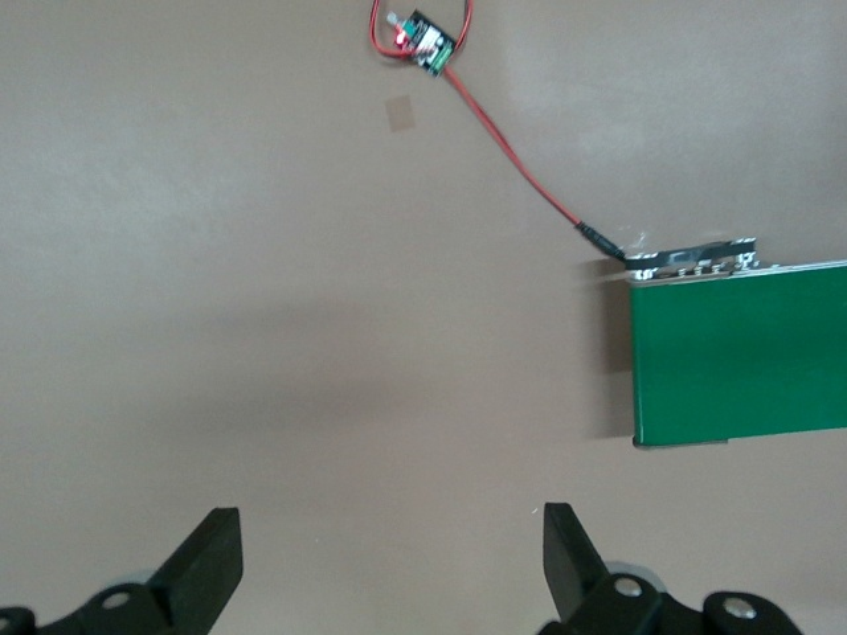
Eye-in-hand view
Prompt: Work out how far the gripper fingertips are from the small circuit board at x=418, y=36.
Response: ~17.1 in

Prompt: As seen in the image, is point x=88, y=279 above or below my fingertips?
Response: above

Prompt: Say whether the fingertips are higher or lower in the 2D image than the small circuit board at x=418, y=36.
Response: lower

